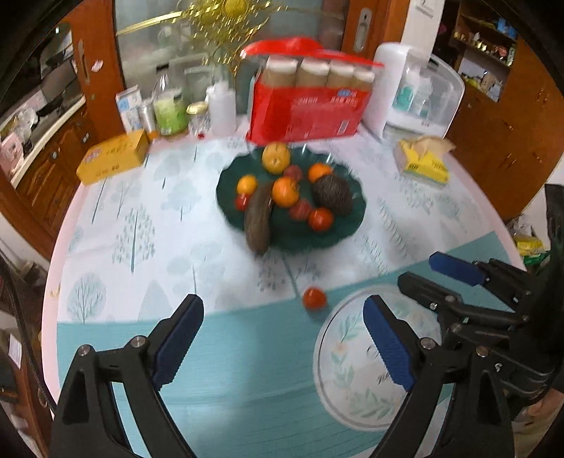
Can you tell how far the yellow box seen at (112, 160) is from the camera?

approx. 343 millimetres

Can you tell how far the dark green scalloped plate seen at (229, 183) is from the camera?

approx. 338 millimetres

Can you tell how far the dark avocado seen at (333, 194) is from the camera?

approx. 296 millimetres

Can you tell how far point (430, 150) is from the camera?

approx. 378 millimetres

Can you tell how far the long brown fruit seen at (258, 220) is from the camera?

approx. 258 millimetres

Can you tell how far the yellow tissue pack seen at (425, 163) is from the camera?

approx. 385 millimetres

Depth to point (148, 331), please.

approx. 217 millimetres

